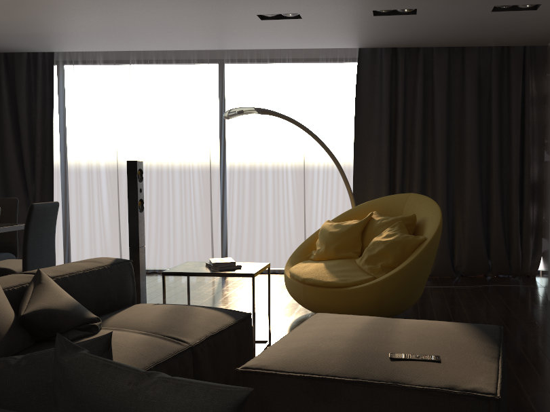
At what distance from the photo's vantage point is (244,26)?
5.45m

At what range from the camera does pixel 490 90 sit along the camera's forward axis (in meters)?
6.33

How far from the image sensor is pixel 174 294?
592cm

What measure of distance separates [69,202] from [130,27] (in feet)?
8.43

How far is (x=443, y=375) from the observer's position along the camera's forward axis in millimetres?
2258

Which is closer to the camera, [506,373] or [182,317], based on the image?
[506,373]

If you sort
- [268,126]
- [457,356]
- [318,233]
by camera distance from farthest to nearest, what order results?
[268,126] → [318,233] → [457,356]

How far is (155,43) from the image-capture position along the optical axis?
6201 millimetres

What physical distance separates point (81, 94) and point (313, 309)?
13.7ft

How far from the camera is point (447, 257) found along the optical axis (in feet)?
21.3

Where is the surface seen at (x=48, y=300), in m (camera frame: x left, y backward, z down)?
(1.01, -2.77, 0.43)

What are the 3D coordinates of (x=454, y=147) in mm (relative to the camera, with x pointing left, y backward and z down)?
(-1983, -6469, -646)

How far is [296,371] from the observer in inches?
94.3

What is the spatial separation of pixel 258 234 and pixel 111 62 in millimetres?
2622

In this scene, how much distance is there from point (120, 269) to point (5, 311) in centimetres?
106

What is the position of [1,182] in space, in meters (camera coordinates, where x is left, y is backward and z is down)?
(3.16, -7.22, -0.26)

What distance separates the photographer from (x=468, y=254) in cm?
648

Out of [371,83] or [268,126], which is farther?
[268,126]

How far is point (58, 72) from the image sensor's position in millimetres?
7169

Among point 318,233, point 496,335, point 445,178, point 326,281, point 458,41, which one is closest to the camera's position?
point 496,335

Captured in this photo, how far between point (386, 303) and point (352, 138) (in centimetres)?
303

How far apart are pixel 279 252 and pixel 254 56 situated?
7.48 feet

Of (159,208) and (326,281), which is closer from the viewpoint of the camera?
(326,281)
